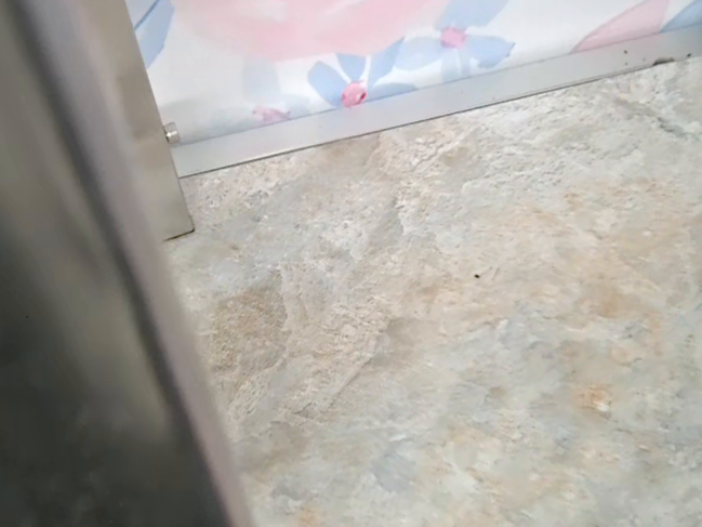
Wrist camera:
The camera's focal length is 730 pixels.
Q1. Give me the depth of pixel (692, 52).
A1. 16 inches

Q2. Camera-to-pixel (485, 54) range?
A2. 16 inches

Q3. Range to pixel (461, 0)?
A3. 15 inches

